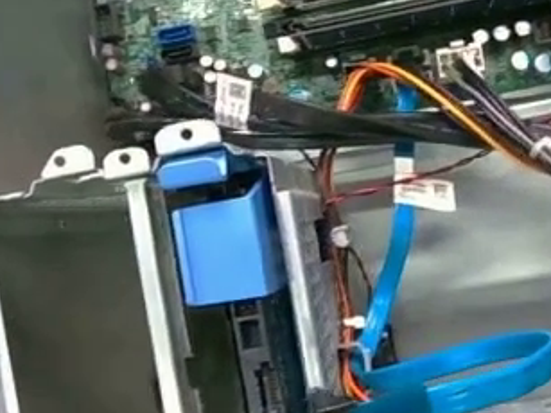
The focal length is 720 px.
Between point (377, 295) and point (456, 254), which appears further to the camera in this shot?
point (456, 254)

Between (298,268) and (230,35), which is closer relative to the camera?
(298,268)

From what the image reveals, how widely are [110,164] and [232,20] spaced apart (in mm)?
159

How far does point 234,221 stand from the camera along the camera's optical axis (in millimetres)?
188

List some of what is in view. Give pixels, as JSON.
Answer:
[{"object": "blue data cable", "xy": [454, 385]}]

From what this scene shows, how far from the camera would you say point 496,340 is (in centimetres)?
20.9

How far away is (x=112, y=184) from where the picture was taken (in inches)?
7.93

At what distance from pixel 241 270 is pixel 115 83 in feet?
0.603

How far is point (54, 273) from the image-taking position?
26.6 cm

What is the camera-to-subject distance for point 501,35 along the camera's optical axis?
297 mm

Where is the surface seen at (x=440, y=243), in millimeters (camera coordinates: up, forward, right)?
(-17, 332, 78)

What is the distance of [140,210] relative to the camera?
0.196 meters

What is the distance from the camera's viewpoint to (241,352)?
0.192 metres

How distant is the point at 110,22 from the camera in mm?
336

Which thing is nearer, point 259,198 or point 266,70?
point 259,198

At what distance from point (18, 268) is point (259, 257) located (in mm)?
99

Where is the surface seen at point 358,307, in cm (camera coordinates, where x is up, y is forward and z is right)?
(-4.0, 28.1, 3.3)
